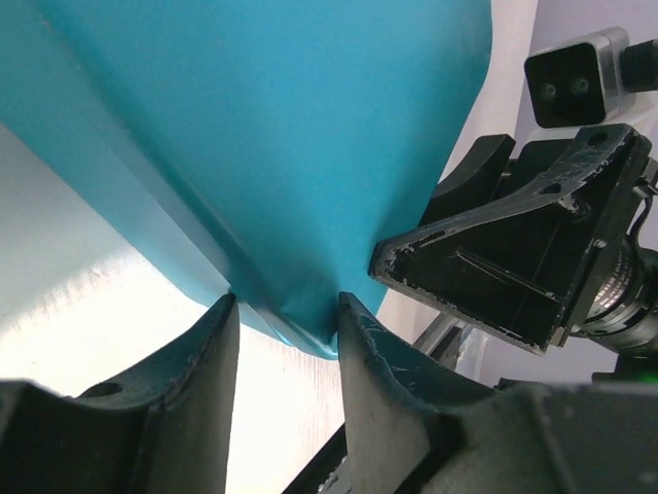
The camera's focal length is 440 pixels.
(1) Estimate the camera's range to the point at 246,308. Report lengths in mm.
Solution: ~139 millimetres
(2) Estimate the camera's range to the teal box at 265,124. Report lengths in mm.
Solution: ~120 millimetres
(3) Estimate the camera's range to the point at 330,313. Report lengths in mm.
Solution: ~148 millimetres
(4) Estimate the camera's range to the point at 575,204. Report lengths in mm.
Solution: ~187 millimetres
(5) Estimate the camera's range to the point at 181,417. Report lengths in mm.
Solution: ~65 millimetres
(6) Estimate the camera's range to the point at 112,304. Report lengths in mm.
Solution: ~150 millimetres
